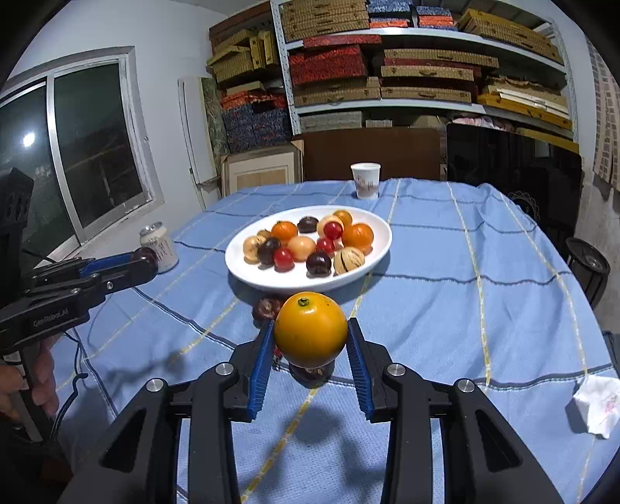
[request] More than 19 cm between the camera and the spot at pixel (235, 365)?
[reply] no
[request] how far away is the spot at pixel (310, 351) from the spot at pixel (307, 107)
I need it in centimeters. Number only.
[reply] 152.6
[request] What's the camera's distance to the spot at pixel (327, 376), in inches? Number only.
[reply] 8.0
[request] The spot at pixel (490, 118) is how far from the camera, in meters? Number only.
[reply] 0.894
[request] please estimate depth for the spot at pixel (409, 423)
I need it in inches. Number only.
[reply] 2.0
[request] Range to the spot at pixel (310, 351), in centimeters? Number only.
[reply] 10.4
